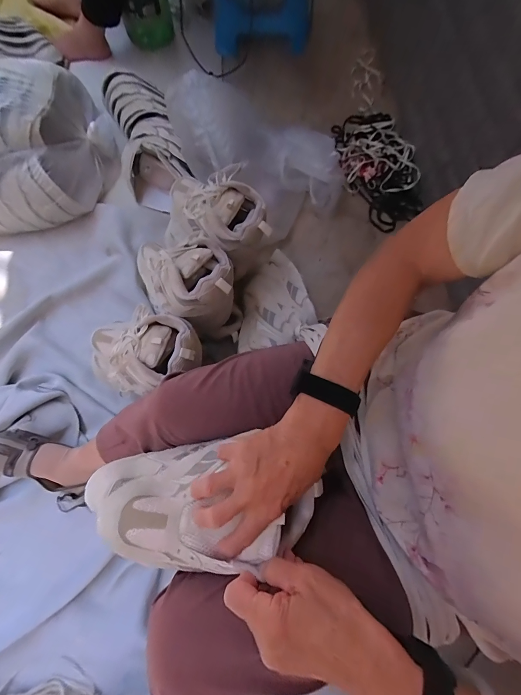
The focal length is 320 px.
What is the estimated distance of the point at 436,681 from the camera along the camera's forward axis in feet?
0.787

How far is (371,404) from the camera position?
1.277 ft

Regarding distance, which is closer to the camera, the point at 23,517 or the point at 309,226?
the point at 23,517

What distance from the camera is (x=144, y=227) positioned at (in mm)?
862

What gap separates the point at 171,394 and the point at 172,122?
2.492ft

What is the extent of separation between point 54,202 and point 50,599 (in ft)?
2.882

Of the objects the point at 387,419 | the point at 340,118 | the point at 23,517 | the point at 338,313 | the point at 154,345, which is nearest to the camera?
the point at 338,313

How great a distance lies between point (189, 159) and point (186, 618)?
2.893 ft

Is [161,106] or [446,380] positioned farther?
[161,106]

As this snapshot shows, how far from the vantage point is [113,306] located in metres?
0.784

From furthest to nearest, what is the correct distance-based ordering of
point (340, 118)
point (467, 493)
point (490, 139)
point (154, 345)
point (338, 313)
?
point (340, 118)
point (490, 139)
point (154, 345)
point (338, 313)
point (467, 493)

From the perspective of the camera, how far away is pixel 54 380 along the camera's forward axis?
2.407 ft

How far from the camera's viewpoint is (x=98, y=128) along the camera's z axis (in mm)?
840

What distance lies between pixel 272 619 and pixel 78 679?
667 millimetres

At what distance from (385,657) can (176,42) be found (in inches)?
64.28

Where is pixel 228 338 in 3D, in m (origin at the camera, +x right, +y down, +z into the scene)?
(-0.077, -0.023, 0.759)

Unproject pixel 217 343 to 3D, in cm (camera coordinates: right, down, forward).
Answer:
(-10.3, -1.3, 76.3)

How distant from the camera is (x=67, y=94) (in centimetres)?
79.2

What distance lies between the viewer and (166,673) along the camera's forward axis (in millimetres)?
293

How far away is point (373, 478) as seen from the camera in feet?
1.186

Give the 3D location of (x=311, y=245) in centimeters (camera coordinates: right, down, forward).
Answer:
(14.3, -29.0, 88.6)

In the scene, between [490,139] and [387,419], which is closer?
[387,419]

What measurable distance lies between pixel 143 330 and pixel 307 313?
34.8 cm
